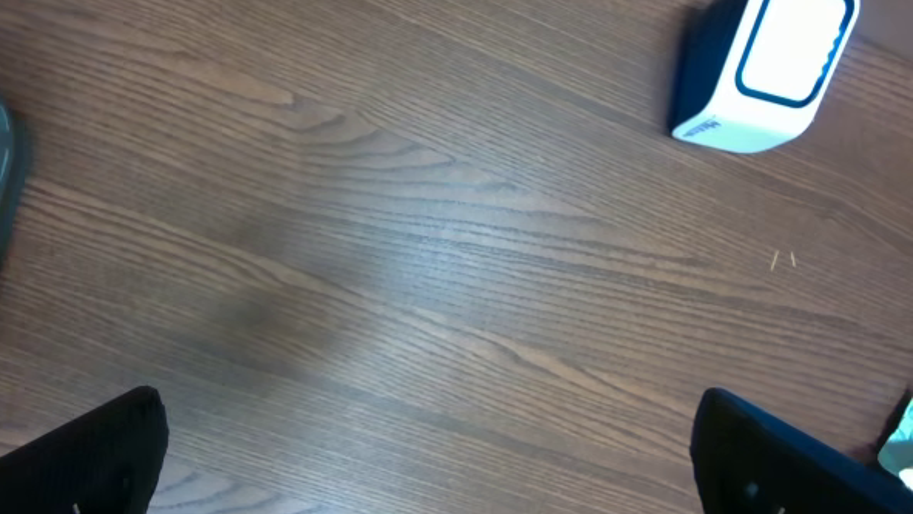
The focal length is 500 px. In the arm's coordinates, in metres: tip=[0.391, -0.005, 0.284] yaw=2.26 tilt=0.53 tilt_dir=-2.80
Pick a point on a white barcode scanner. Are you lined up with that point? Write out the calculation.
White barcode scanner: at (767, 37)
Where the gripper would land: (344, 297)
Gap right in the picture ≈ 0.295 m
Gap up in the picture ≈ 0.192 m
Picture right, in the arm's axes = (cos(yaw), sin(yaw)) = (cos(2.26), sin(2.26)) = (-0.636, 0.772)
Picture up, in the arm's axes = (-sin(yaw), cos(yaw)) = (-0.772, -0.636)
Move = gap right × picture right + gap up × picture up = 0.295 × (-0.636, 0.772) + 0.192 × (-0.772, -0.636) = (-0.336, 0.106) m
New position = tip + move = (0.391, -0.005) + (-0.336, 0.106) = (0.055, 0.101) m
Distance to move = √((-0.336)² + 0.106²) = 0.352 m
Lined up (within 0.02 m)? 0.352 ≥ 0.02, so no
